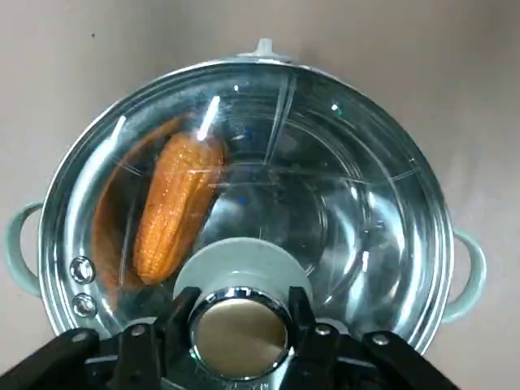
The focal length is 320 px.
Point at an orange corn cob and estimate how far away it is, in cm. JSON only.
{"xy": [175, 208], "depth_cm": 22.8}
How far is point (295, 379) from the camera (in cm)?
7.5
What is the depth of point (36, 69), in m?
0.29
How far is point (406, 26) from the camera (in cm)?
28.5
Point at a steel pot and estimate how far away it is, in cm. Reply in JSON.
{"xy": [477, 270], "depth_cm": 21.7}
